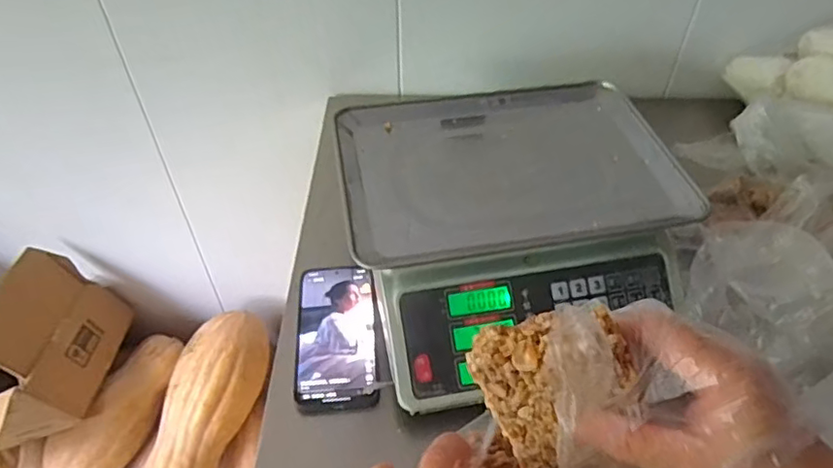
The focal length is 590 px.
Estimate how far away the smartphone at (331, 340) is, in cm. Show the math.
Edges: (329, 268), (338, 411)
Actual size across the line of sight ~ 14.5 cm
Size in the image = sqrt((338 - 329)**2 + (411 - 268)**2) = 143 px
Depth = focal length * actual size / size in the image = 590 * 14.5 / 143 = 59.8 cm
